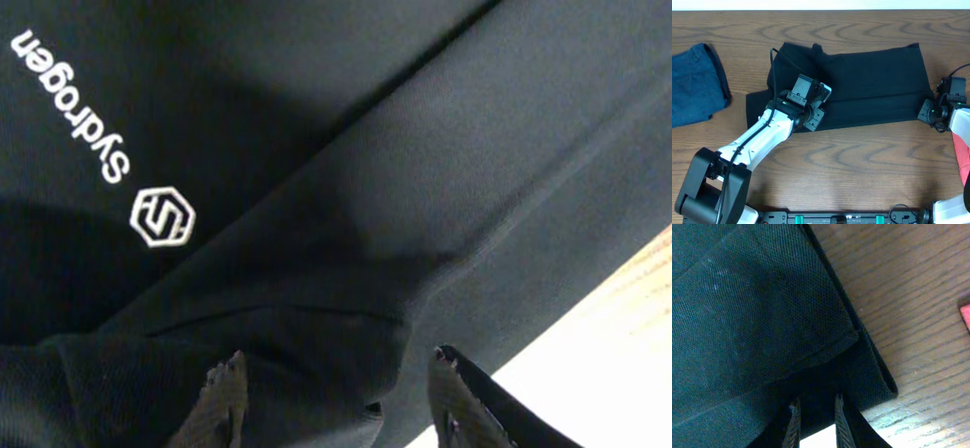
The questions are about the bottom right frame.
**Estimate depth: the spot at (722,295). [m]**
0.098

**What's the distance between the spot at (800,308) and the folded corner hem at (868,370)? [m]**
0.043

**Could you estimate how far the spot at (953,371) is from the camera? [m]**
0.093

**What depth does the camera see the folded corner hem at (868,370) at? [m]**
0.095

